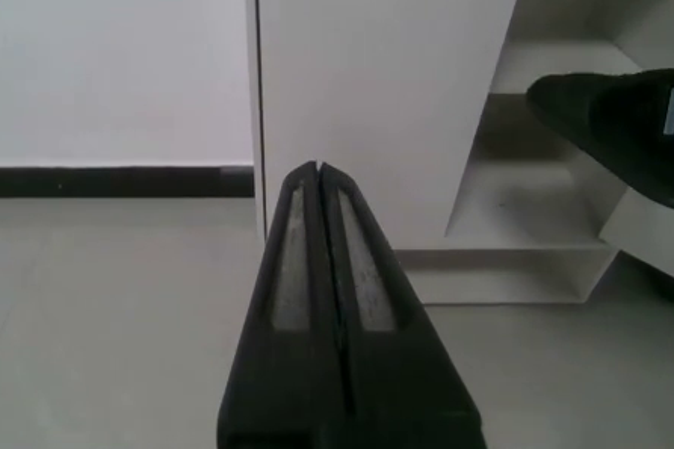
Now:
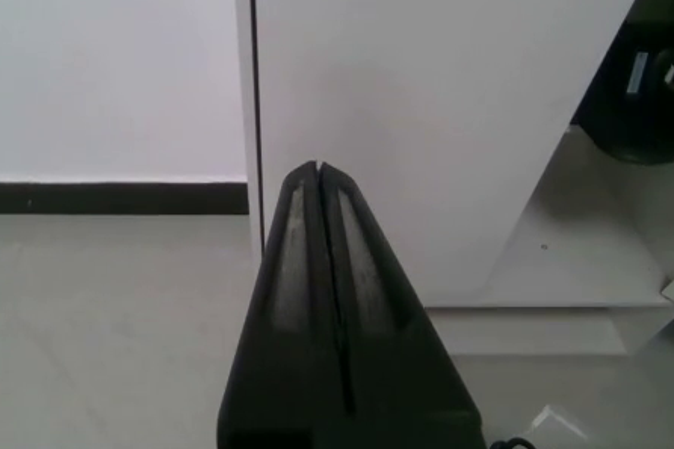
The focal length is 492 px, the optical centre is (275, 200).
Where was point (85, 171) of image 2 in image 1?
[110, 155]
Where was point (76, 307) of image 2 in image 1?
[102, 269]
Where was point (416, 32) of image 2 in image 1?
[374, 2]
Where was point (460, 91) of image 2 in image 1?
[409, 48]
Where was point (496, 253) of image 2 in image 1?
[452, 193]
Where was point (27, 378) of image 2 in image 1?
[61, 325]
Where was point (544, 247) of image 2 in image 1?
[499, 203]
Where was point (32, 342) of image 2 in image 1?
[64, 297]
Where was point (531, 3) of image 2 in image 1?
out of view
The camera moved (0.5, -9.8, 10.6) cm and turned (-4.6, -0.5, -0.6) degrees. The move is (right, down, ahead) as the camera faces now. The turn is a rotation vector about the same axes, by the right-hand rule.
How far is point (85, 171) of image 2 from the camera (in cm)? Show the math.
Match in image 1: (110, 155)
Lens distortion: small
Corrected for the turn = (110, 155) rotated by (4.6, 0.5, 0.6) degrees = (114, 113)
Disparity in y = 113 − 171 = -58 px
Pixels from centre = 113 − 200 = -87 px
Depth = (focal length × move down − pixels from centre × move ahead) / disparity = (492 × (-9.8) − (-87) × 10.6) / (-58) = (-4821.6 − (-922.2)) / (-58) = -3899.4 / (-58) = 67.2 cm
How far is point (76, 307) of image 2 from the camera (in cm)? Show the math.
Match in image 1: (102, 269)
Lens distortion: small
Corrected for the turn = (102, 269) rotated by (4.6, 0.5, 0.6) degrees = (108, 227)
Disparity in y = 227 − 307 = -80 px
Pixels from centre = 227 − 200 = 27 px
Depth = (focal length × move down − pixels from centre × move ahead) / disparity = (492 × (-9.8) − 27 × 10.6) / (-80) = (-4821.6 − 286.2) / (-80) = -5107.8 / (-80) = 63.8 cm
